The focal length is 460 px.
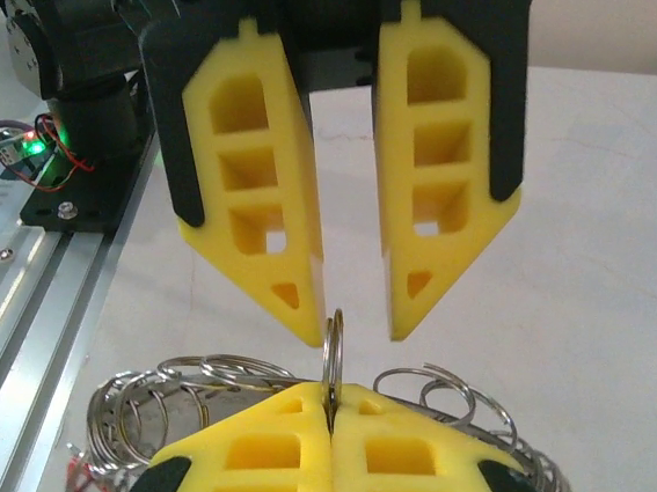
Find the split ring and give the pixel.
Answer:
[331, 343]

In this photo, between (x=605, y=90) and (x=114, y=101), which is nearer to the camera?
(x=114, y=101)

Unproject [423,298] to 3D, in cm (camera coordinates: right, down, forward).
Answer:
(1.9, 1.1, 9.2)

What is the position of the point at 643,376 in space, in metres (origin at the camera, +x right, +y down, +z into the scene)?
(0.205, 0.085, 0.294)

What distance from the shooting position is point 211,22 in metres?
0.083

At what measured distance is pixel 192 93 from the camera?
85 mm

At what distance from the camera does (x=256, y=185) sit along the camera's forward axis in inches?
3.89

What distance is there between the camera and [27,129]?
40.5 cm

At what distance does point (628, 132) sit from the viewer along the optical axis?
0.515m

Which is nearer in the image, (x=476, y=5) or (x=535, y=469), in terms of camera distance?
(x=476, y=5)

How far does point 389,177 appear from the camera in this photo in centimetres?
8.7

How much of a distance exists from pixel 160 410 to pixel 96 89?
0.242m

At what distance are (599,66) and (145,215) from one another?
70.1cm

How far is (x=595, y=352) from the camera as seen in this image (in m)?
0.303

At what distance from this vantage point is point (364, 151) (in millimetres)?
440

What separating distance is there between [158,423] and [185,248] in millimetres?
133

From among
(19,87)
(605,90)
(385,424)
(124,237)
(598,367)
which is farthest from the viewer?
(605,90)

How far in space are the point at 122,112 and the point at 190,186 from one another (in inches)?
12.44
